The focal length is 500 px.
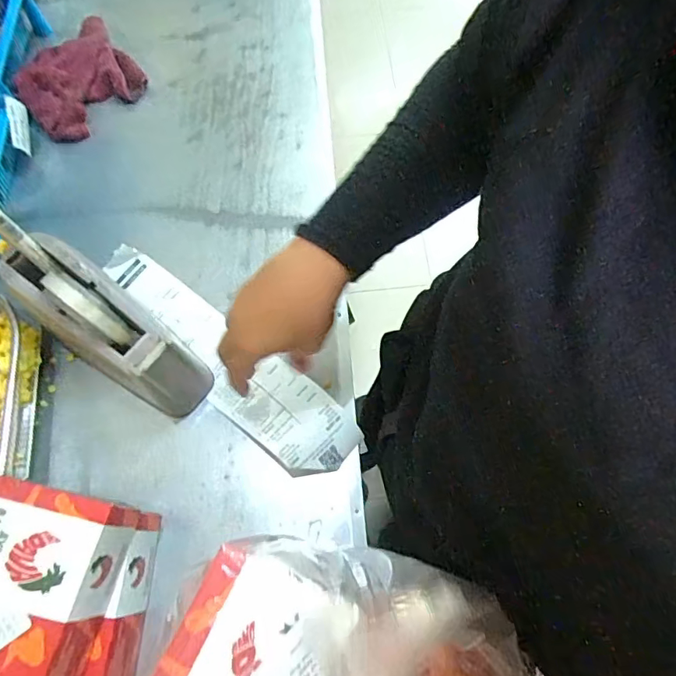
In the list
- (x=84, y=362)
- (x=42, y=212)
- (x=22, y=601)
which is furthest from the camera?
(x=42, y=212)

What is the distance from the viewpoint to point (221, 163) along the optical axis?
0.623m

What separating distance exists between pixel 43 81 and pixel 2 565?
55.7 centimetres

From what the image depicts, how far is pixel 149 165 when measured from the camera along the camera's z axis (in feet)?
2.033

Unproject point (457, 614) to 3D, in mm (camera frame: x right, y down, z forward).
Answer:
(52, 120, 214)

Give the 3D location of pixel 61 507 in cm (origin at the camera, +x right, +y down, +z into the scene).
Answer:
(-20.5, 12.6, 37.0)

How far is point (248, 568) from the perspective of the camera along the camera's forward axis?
0.259 metres

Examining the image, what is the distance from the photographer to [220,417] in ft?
1.631

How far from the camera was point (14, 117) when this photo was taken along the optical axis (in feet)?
1.932

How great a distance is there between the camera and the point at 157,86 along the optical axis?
0.661 m

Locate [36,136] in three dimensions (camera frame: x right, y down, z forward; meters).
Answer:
(-0.373, -0.249, 0.630)

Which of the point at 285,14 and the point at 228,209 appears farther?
the point at 285,14

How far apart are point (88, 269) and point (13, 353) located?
116 mm

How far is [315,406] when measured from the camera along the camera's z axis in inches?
18.97

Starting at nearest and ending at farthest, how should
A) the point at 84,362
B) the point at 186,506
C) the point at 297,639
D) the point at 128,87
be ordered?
the point at 297,639
the point at 186,506
the point at 84,362
the point at 128,87

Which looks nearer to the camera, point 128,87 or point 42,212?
point 42,212

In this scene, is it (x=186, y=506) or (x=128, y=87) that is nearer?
(x=186, y=506)

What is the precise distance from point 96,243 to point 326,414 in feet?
1.090

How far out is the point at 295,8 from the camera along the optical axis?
2.335 ft

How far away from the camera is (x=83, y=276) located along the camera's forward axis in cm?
47.3

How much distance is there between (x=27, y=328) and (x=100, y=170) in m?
0.223

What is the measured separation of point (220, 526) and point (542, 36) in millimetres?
444

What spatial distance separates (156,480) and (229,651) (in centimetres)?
26.4
